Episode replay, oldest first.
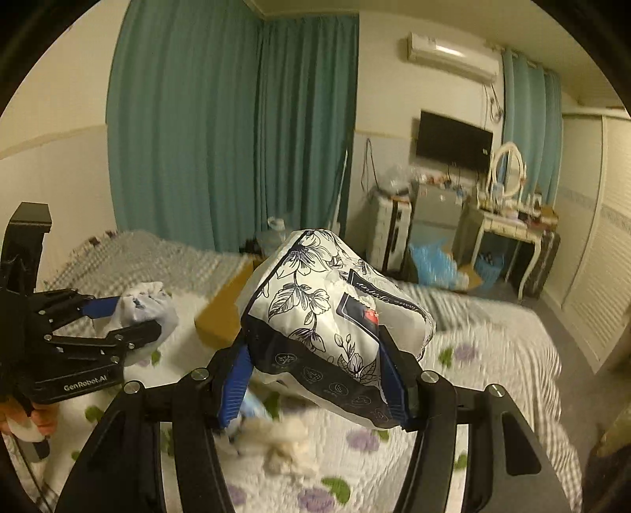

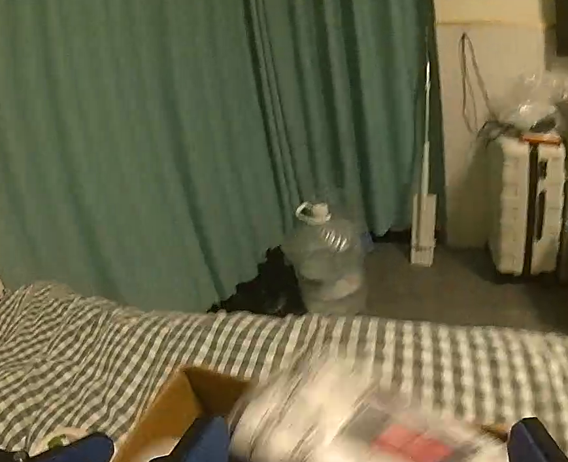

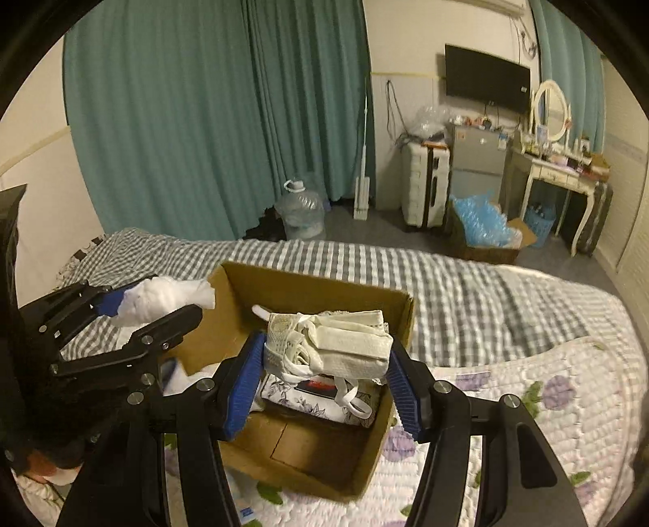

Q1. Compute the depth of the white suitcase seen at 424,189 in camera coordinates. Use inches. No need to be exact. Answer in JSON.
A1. {"value_in": 57}

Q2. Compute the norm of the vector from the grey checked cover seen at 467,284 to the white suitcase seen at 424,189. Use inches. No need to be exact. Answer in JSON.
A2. {"value_in": 51}

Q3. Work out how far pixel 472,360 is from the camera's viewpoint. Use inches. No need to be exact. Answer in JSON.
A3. {"value_in": 10}

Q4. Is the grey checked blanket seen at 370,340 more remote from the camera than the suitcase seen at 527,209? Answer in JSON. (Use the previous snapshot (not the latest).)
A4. {"value": false}

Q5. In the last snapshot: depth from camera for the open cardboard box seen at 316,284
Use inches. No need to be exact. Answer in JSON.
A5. {"value_in": 10}

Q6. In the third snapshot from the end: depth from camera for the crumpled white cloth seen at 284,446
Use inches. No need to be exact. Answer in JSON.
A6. {"value_in": 9}

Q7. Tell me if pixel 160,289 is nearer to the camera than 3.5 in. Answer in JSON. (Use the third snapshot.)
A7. {"value": false}

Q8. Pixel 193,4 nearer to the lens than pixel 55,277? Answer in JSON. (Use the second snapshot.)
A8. {"value": false}

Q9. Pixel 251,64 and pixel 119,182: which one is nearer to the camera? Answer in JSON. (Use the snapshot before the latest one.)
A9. {"value": "pixel 119,182"}

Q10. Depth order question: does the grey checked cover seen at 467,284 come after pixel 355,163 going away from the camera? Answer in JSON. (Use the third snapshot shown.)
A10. {"value": false}

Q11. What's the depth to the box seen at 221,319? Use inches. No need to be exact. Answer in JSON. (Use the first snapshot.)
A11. {"value_in": 13}

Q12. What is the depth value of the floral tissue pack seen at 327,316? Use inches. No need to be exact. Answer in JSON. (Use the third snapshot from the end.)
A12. {"value_in": 4}

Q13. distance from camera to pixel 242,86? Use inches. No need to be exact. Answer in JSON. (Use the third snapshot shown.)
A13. {"value_in": 54}

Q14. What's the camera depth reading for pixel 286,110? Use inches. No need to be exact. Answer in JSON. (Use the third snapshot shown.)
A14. {"value_in": 66}

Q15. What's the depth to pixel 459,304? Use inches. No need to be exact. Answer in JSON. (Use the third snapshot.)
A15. {"value_in": 13}

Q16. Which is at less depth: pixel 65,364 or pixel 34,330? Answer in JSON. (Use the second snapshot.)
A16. {"value": "pixel 65,364"}

